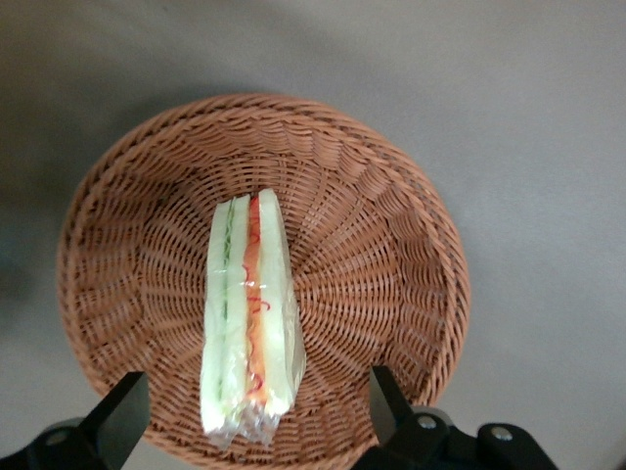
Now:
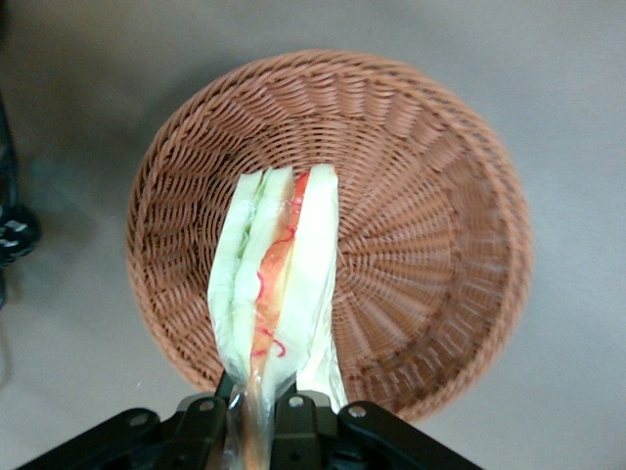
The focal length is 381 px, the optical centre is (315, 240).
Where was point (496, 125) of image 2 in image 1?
[427, 150]
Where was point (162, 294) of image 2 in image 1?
[104, 348]
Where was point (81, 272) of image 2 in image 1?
[23, 329]
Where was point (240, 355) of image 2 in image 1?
moved
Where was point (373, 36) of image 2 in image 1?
[295, 71]
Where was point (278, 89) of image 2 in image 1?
[197, 135]
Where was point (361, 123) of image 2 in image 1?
[291, 159]
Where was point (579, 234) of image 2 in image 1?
[521, 251]
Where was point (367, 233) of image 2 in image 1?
[307, 269]
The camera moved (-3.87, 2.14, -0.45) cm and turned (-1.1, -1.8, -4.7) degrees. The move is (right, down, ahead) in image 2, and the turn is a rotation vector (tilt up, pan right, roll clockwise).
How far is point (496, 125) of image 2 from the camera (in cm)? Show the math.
In image 1: (427, 150)
Lens distortion: small
With the camera's turn undone = (427, 150) rotated by (1.1, 1.8, 4.7) degrees = (448, 151)
Parallax in x = 448 − 496 = -48 px
Pixels from centre = 448 − 315 = 133 px
Depth = (focal length × move right − pixels from centre × move ahead) ÷ parallax = (381 × (-3.87) − 133 × (-0.45)) ÷ (-48) = (-1474.47 − (-59.85)) ÷ (-48) = -1414.62 ÷ (-48) = 29.5 cm
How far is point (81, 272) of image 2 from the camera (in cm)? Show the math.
In image 1: (23, 329)
Lens distortion: small
With the camera's turn undone = (23, 329) rotated by (1.1, 1.8, 4.7) degrees = (37, 296)
Parallax in x = 37 − 81 = -44 px
Pixels from centre = 37 − 315 = -278 px
Depth = (focal length × move right − pixels from centre × move ahead) ÷ parallax = (381 × (-3.87) − (-278) × (-0.45)) ÷ (-44) = (-1474.47 − 125.1) ÷ (-44) = -1599.57 ÷ (-44) = 36.4 cm
